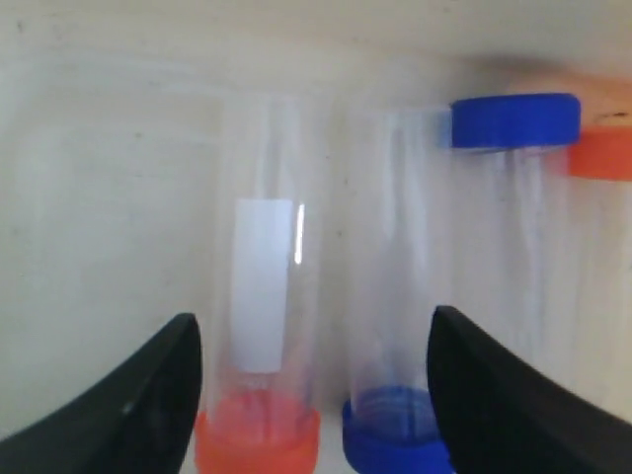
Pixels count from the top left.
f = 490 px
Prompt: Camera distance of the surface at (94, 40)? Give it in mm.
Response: 127

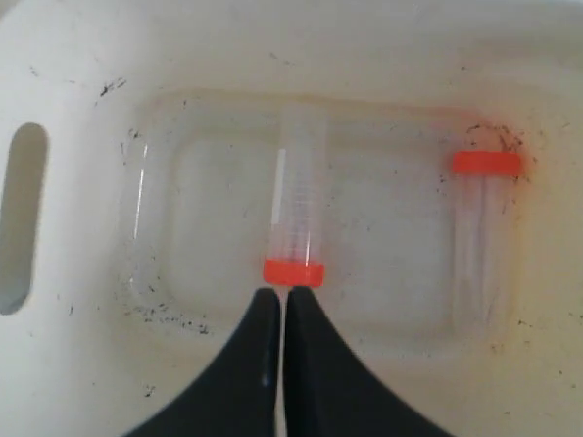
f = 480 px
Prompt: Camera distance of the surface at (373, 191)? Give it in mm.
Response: 290

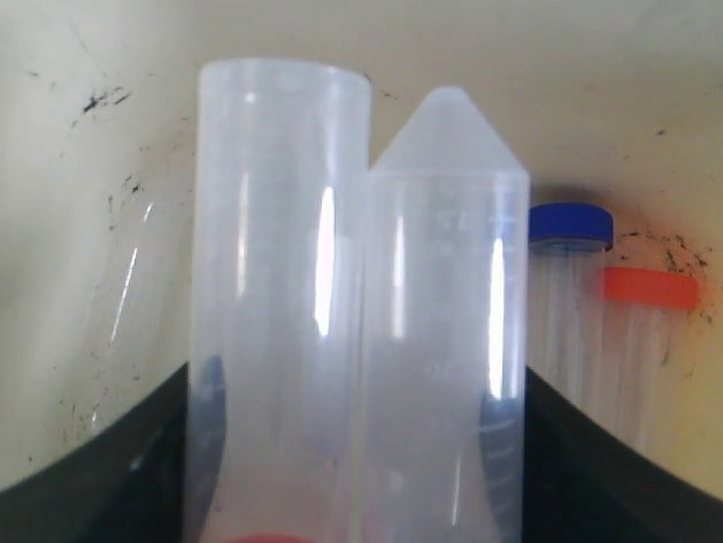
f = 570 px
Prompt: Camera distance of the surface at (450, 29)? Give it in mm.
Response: 132

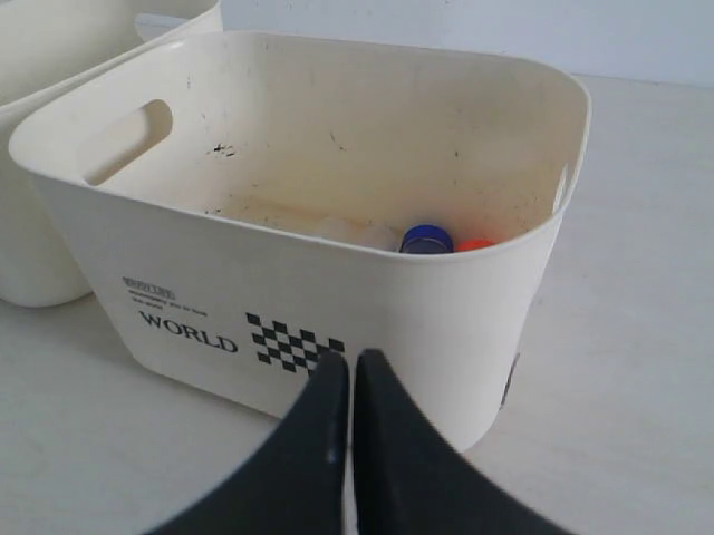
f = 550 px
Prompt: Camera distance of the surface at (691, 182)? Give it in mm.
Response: 437

